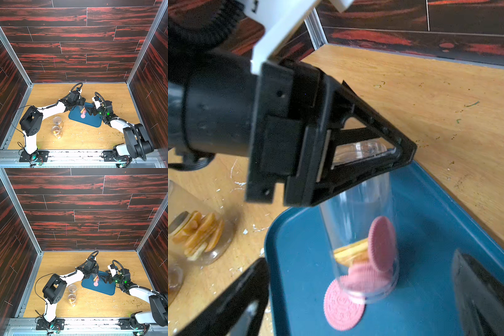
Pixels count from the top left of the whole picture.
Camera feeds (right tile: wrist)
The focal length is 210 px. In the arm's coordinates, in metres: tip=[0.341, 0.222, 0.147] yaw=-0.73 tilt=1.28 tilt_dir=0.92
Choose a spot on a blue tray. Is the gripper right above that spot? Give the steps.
Blue tray: pixel (426, 222)
Spot straight below the gripper: (397, 322)
Error right in the image ≈ 0.044 m
Error up in the image ≈ 0.083 m
Image right, in the arm's axes = (cos(yaw), sin(yaw)) = (cos(-0.73), sin(-0.73)) = (0.745, -0.667)
Image up, in the arm's axes = (-sin(yaw), cos(yaw)) = (0.667, 0.745)
Move = error right * image right + error up * image up = 0.044 * (0.745, -0.667) + 0.083 * (0.667, 0.745) = (0.088, 0.032) m
New position = tip + move = (0.341, 0.222) + (0.088, 0.032) = (0.429, 0.254) m
Length of the move = sqrt(0.088^2 + 0.032^2) = 0.094 m
Lined up (within 0.02 m)? 0.094 >= 0.02, so no
